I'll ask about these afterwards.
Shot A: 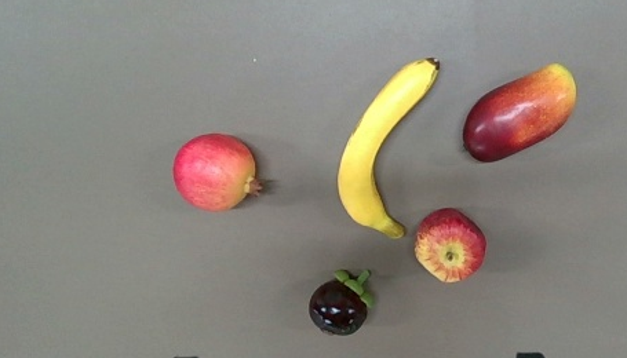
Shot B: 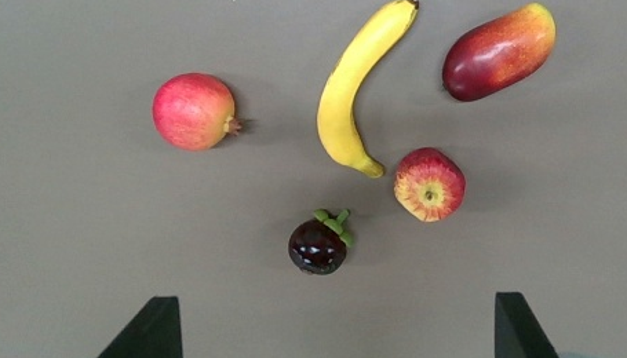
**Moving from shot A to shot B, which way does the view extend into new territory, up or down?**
down

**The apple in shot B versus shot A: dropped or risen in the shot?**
risen

